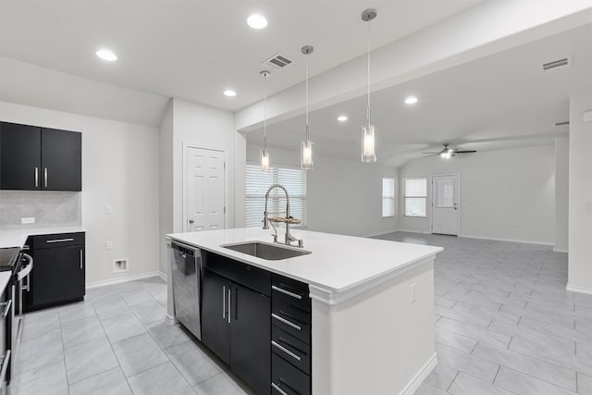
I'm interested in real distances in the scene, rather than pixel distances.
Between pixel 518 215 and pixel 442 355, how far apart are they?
747 centimetres

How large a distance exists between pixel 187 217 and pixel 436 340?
3.47 metres

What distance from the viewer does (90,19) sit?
2.26m

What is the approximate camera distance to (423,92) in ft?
12.6

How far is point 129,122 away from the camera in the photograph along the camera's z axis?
14.1ft

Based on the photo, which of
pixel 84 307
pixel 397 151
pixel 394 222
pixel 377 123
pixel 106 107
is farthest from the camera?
pixel 394 222

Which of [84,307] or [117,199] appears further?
[117,199]

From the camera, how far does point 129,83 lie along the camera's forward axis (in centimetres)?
354

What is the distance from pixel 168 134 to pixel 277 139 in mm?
2334

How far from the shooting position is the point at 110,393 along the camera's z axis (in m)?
1.86

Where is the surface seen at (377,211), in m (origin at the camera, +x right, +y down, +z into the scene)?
(2.77, 0.47, 9.29)

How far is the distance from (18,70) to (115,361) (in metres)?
3.28

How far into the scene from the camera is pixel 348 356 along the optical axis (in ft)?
4.43

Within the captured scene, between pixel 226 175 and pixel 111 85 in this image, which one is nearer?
pixel 111 85

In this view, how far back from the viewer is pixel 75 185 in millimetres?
3578

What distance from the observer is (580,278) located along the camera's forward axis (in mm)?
3727

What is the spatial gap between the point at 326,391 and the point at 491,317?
2615 millimetres

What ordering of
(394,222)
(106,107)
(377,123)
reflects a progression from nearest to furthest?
(106,107)
(377,123)
(394,222)

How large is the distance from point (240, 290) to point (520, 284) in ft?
14.2

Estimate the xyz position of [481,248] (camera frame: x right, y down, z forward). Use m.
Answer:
(4.63, 1.27, 6.86)

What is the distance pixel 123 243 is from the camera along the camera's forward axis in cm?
425

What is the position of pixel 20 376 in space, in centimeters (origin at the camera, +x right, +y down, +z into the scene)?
(-202, 132, 202)
